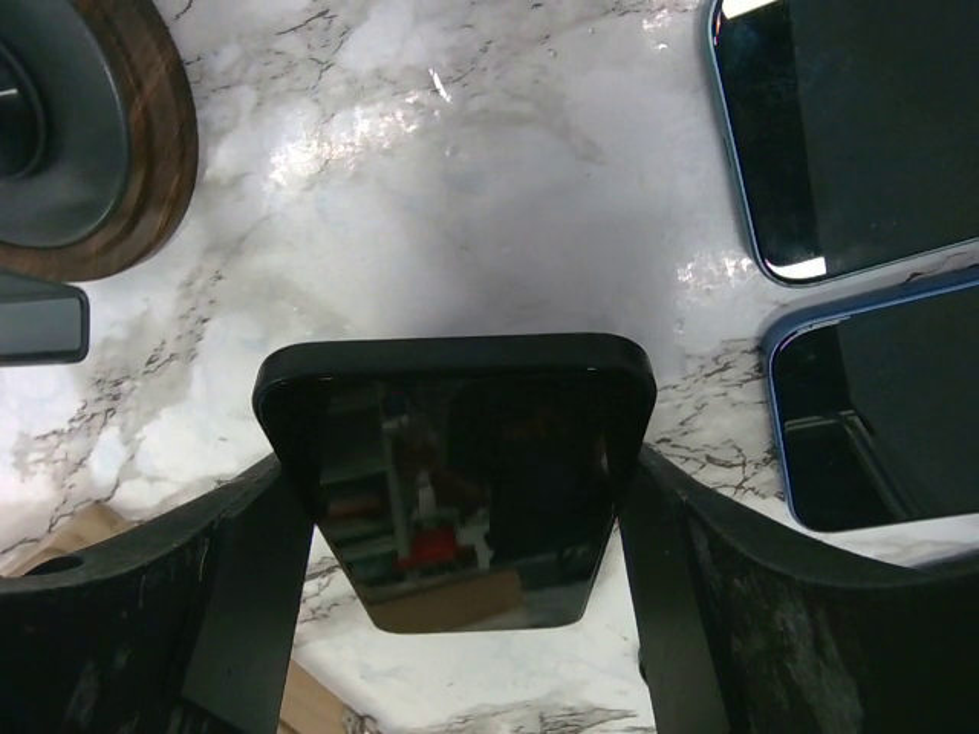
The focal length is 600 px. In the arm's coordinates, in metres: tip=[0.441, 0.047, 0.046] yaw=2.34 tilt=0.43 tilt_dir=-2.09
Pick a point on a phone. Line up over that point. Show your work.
Phone: pixel (461, 467)
Where the gripper would land: (469, 449)
Gap right in the picture: about 0.003 m
Gap up in the picture: about 0.013 m (measured in the arm's xy plane; from this camera angle, the point appears below the landing spot)
Picture right, in the arm's axes = (cos(yaw), sin(yaw)) = (cos(2.34), sin(2.34)) = (-0.696, 0.718)
Picture up, in the arm's axes = (-sin(yaw), cos(yaw)) = (-0.718, -0.696)
Move = gap right * picture right + gap up * picture up = 0.003 * (-0.696, 0.718) + 0.013 * (-0.718, -0.696) = (-0.011, -0.007) m
Target = tip + move = (0.441, 0.047) + (-0.011, -0.007) = (0.430, 0.040) m
Distance to move = sqrt((-0.011)^2 + (-0.007)^2) = 0.013 m
Lined up already (within 0.02 m)? 0.013 < 0.02, so yes
